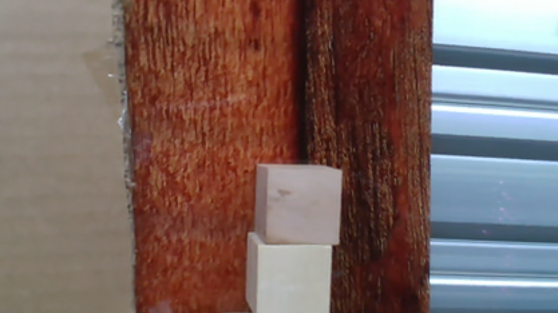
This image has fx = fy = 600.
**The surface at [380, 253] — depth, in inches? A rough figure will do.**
11

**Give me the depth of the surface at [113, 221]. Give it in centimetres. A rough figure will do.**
25

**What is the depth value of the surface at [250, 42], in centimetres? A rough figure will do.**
26

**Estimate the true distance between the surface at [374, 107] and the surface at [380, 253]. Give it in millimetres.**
66

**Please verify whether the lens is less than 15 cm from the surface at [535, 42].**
No

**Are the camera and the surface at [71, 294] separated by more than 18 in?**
No

